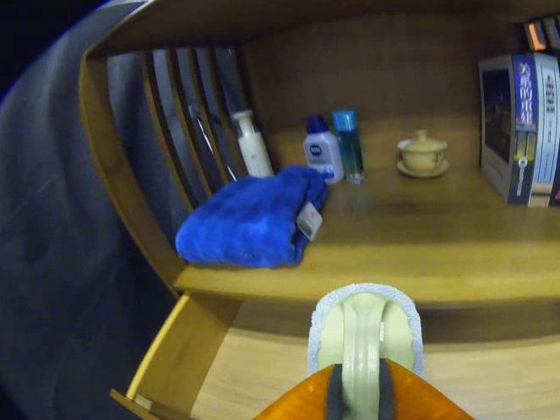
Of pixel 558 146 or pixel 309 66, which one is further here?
pixel 309 66

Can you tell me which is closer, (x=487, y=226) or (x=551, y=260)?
(x=551, y=260)

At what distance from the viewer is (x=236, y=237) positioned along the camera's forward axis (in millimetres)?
303

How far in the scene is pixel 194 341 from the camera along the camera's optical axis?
12.71 inches

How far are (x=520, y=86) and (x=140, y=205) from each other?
0.475 m

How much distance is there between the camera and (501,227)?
246 mm

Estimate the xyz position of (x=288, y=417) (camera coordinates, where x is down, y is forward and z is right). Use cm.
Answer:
(8.2, 7.2, -0.4)

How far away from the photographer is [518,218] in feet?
0.823

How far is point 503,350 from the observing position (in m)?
0.196

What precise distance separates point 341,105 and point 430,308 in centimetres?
42.8

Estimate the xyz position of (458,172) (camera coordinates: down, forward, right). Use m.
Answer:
(-0.088, 0.410, 0.302)

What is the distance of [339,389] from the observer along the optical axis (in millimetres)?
90

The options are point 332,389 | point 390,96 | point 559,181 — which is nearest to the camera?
point 332,389

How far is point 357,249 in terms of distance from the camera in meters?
0.294

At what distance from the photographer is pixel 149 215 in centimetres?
32.6

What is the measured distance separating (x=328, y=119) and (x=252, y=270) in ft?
1.162

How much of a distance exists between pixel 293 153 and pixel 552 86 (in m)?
0.484

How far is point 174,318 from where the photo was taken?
12.16 inches

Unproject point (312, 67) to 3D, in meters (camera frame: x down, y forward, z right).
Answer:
(-0.310, 0.454, 0.037)

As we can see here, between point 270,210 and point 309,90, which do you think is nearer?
point 270,210

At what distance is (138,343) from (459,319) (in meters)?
0.859

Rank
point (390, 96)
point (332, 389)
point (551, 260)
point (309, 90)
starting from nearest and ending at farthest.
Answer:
point (332, 389) < point (551, 260) < point (390, 96) < point (309, 90)

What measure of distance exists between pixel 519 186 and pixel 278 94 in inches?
17.95
